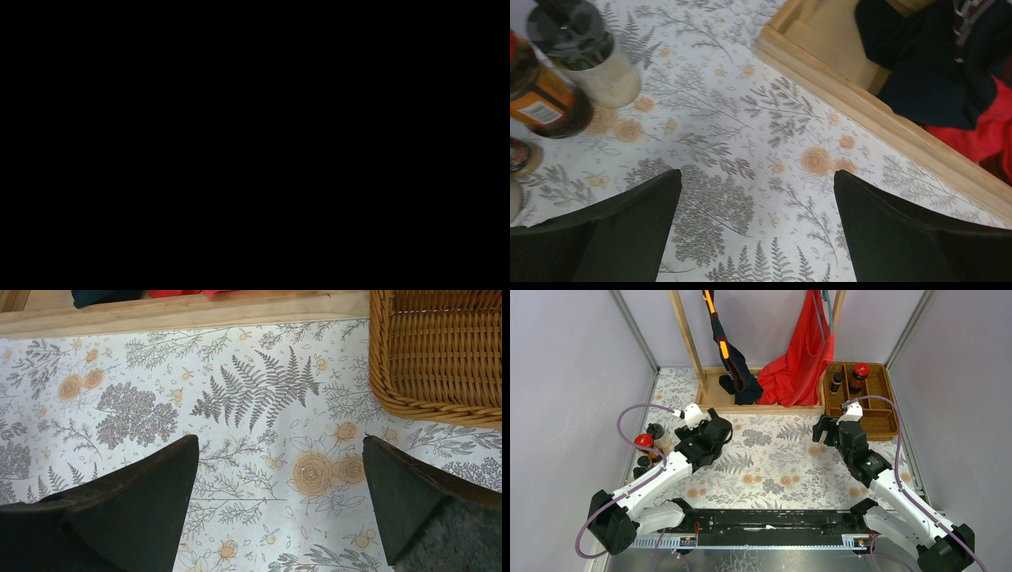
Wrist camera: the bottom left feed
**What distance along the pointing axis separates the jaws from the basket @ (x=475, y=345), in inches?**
6.2 inches

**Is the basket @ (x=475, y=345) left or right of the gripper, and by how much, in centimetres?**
19.2 centimetres to the right

